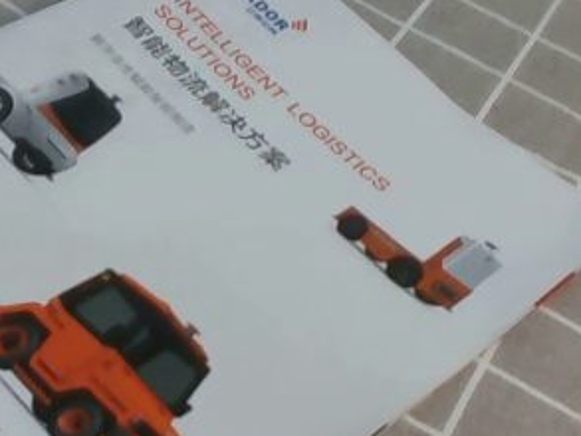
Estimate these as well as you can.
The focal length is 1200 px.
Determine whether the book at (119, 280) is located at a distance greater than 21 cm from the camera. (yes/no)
Yes
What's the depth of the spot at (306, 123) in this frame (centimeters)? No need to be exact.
Close to 48 cm.
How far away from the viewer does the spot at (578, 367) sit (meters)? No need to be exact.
That's 0.44 m.
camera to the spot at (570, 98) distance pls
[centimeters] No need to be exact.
Around 54 cm.
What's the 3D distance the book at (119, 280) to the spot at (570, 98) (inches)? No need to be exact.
I'd say 9 in.
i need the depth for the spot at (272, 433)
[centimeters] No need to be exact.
I'd estimate 38 cm.
